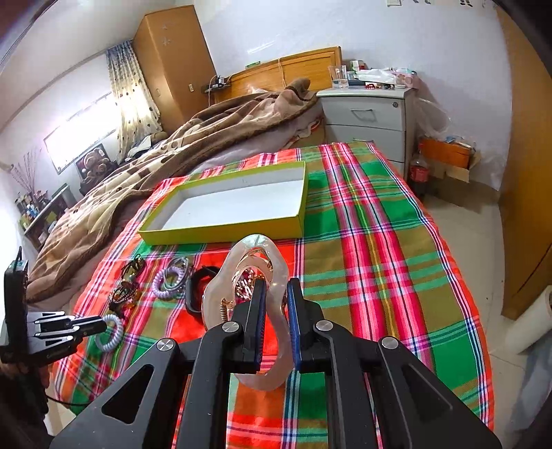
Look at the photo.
How much farther away does the grey nightstand at x=366, y=117 sit than the point at x=432, y=365? Answer: 63.8 cm.
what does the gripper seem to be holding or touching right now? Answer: it seems to be at a shiny white oval loop, though it's hard to tell if it's actually gripping it.
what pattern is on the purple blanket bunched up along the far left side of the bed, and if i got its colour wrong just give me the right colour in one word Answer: brown
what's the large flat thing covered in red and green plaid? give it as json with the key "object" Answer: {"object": "bed"}
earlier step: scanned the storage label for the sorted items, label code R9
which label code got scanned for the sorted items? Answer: label code R9
